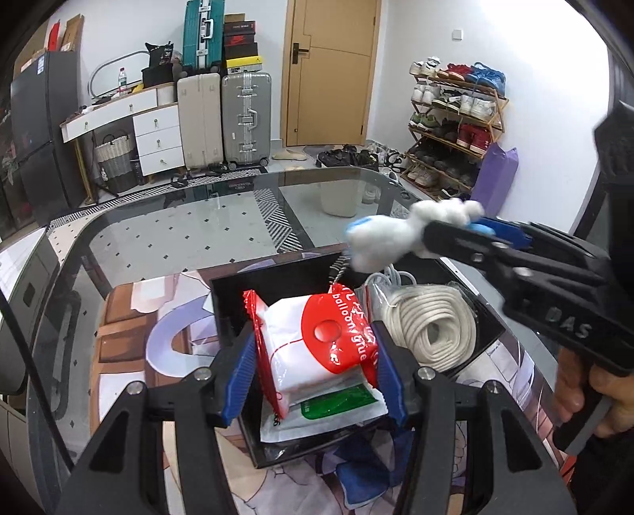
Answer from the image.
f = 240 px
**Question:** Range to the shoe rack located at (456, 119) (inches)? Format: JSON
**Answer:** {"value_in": 48.7}

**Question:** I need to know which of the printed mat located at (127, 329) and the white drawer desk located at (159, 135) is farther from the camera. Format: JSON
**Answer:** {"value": "white drawer desk"}

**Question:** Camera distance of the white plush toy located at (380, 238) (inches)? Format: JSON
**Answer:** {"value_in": 5.3}

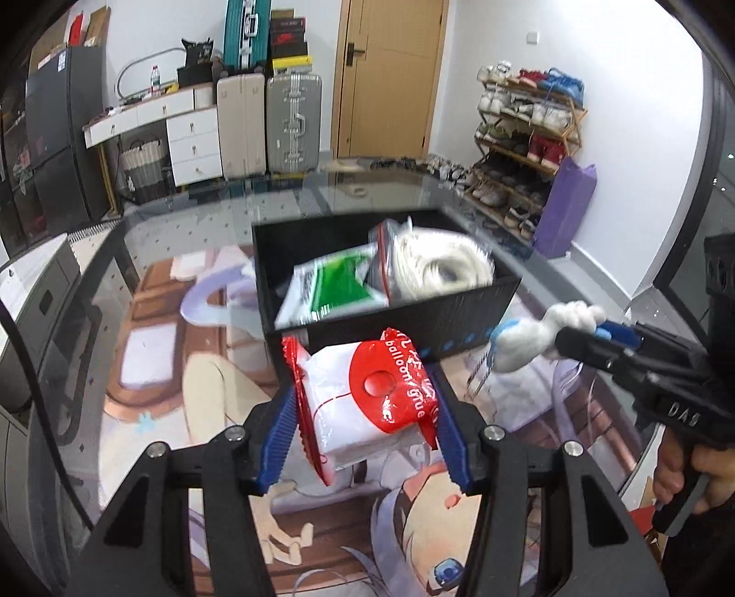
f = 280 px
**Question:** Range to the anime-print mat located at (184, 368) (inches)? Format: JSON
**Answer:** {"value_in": 7.2}

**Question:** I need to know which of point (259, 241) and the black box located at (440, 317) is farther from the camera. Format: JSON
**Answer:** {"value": "point (259, 241)"}

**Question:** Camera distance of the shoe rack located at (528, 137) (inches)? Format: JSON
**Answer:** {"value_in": 49.0}

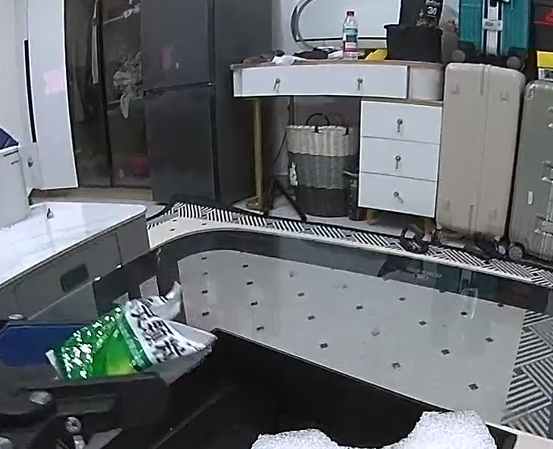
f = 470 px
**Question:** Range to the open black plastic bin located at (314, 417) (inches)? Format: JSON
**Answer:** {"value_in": 9.1}

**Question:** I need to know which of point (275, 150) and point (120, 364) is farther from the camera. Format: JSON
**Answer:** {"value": "point (275, 150)"}

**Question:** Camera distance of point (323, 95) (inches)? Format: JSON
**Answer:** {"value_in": 78.8}

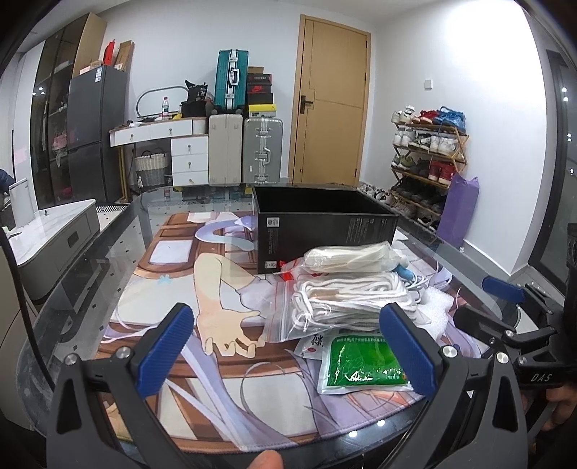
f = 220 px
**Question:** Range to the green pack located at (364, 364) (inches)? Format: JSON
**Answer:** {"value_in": 5.3}

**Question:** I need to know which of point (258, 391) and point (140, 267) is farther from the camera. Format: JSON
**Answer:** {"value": "point (140, 267)"}

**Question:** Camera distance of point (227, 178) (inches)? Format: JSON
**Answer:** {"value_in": 75.7}

